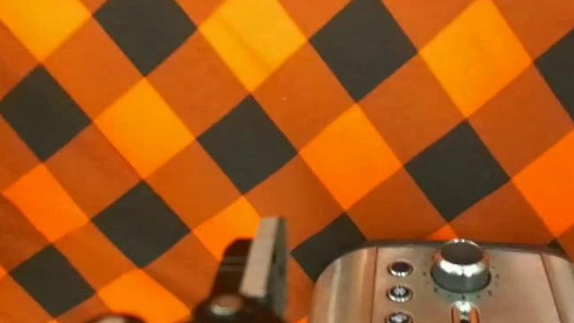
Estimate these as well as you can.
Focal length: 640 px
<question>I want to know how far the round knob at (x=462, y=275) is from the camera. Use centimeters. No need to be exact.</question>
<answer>Approximately 27 cm.</answer>
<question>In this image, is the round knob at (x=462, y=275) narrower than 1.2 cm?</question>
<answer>No.</answer>
